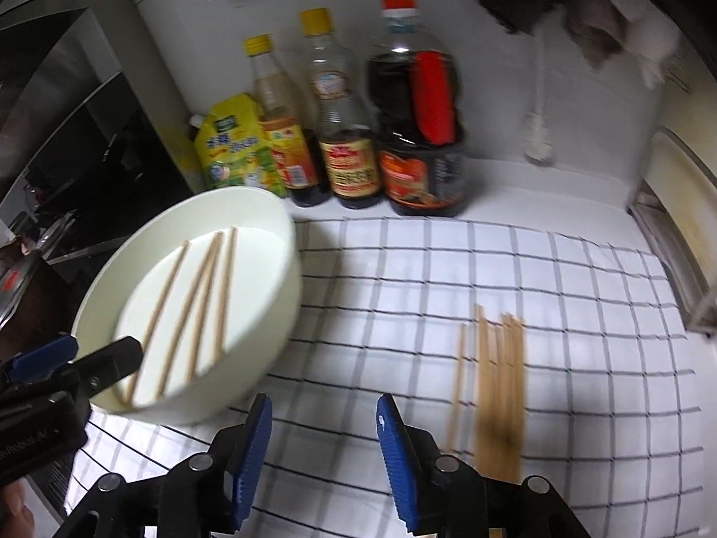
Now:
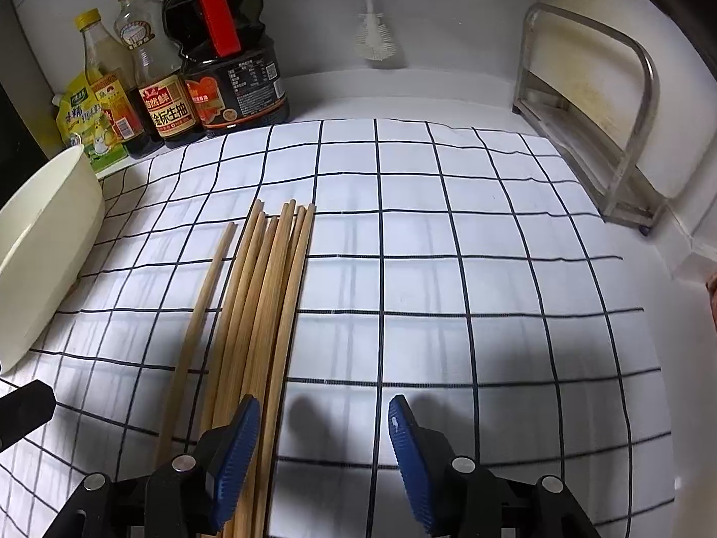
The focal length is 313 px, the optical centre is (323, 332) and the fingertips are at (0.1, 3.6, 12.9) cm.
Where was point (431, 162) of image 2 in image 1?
[591, 286]
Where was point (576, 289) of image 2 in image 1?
[666, 395]
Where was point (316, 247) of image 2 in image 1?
[530, 359]
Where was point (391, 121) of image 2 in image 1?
[560, 237]
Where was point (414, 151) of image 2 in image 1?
[580, 274]
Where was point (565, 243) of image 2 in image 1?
[665, 360]
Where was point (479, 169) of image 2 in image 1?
[620, 294]
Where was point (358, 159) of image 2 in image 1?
[545, 277]
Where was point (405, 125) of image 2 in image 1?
[571, 243]
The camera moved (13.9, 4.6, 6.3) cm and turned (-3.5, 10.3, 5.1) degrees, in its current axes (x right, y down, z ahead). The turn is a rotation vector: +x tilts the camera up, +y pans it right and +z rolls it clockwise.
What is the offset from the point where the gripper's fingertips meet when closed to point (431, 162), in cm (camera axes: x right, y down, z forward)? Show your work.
Match in image 1: (591, 286)
Lens distortion: significant, but it mostly cancels in the depth
Without the rotation = (591, 286) rotated by (3.5, -10.3, -5.1) degrees = (503, 254)
Disparity in y = 254 - 162 = 92 px
Pixels from centre = 254 - 332 = -78 px
Depth = (focal length * move down - pixels from centre * move ahead) / disparity = (313 * 4.6 - (-78) * 6.3) / 92 = (1439.8 - (-491.4)) / 92 = 1931.2 / 92 = 21.0 cm
Right of the camera: about 8.5 cm
Down from the camera: about -13.4 cm
From the fingertips = (right, down, depth) - fingertips = (8.5, -13.4, 21.0) - (0.1, 3.6, 12.9) = (8.4, -17.0, 8.1) cm
Between the fingers? no
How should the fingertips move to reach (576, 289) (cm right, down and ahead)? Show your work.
Match in image 1: (666, 395)
Lens distortion: too large to triangulate
Depth by eye: about 14.1 cm
Right of the camera: about 15.1 cm
Down from the camera: about -2.6 cm
From the fingertips = (right, down, depth) - fingertips = (15.1, -2.6, 14.1) - (0.1, 3.6, 12.9) = (15.0, -6.2, 1.2) cm
Between the fingers? no
